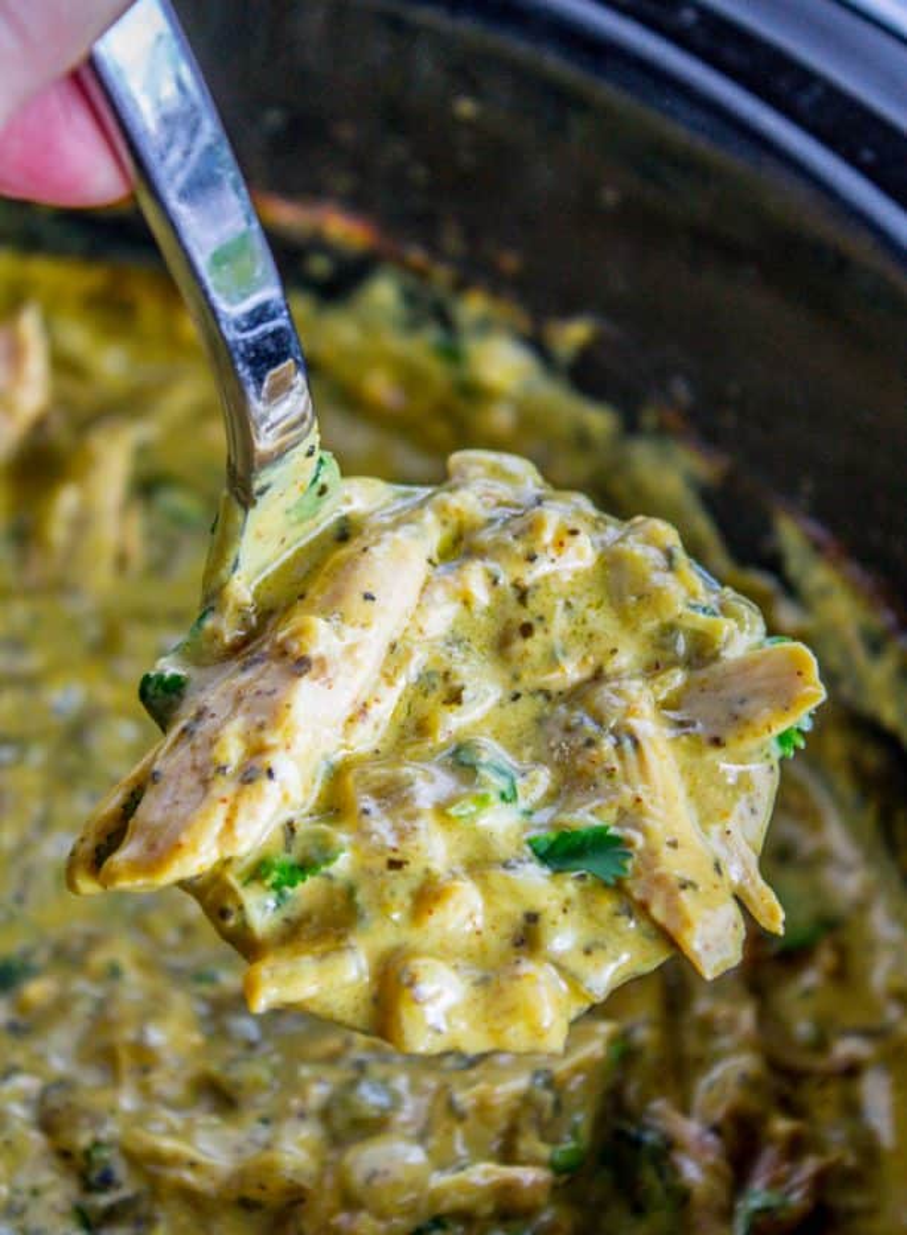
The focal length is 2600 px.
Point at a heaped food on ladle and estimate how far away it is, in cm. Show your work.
Location: (467, 760)
Edge pixels: (75, 849), (818, 694)
Size in pixels = √((818 - 75)² + (849 - 694)²) = 759 px
True size ≈ 10.5 cm
Depth = focal length × true size / size in pixels = 2600 × 10.5 / 759 = 36.0 cm
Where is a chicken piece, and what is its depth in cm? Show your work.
Location: (265, 720)
Edge pixels: (86, 889), (437, 526)
Size in pixels = √((437 - 86)² + (889 - 526)²) = 505 px
True size ≈ 6.9 cm
Depth = focal length × true size / size in pixels = 2600 × 6.9 / 505 = 35.5 cm
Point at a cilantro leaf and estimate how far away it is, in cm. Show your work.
Location: (585, 852)
Edge pixels: (528, 843), (629, 858)
Size in pixels = √((629 - 528)² + (858 - 843)²) = 102 px
True size ≈ 1.4 cm
Depth = focal length × true size / size in pixels = 2600 × 1.4 / 102 = 35.7 cm
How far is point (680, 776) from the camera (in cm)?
36.5
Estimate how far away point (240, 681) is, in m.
0.359
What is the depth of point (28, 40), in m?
0.322
